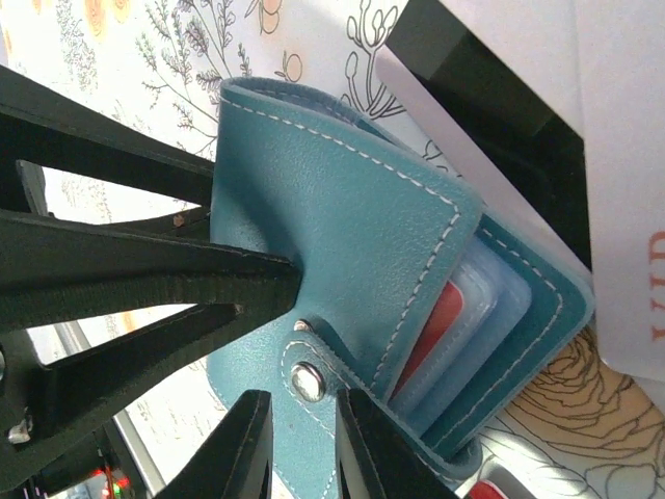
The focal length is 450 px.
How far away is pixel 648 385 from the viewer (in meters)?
0.070

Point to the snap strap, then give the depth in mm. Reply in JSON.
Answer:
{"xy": [308, 382], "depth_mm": 100}

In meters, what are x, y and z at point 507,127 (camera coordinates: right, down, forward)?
(0.029, -0.021, 0.077)

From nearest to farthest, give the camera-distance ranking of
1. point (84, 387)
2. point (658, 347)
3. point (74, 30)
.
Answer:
point (658, 347) → point (84, 387) → point (74, 30)

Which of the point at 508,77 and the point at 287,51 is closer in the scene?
the point at 508,77

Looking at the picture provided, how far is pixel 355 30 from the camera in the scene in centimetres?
9.8

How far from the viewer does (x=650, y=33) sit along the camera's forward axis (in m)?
0.061

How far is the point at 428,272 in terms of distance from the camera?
7.5cm

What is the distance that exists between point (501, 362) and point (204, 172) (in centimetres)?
8.0

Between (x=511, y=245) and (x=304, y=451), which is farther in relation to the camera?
(x=304, y=451)

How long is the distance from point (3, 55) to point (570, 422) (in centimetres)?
64.7

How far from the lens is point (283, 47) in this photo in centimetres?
11.7

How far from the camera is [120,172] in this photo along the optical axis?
0.104 metres

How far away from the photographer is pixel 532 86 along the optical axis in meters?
0.073

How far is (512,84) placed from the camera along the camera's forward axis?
0.075 m

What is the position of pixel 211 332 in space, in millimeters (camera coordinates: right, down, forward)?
(-28, 19, 100)

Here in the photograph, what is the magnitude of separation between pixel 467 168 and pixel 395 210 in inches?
0.74

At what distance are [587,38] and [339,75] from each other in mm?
53
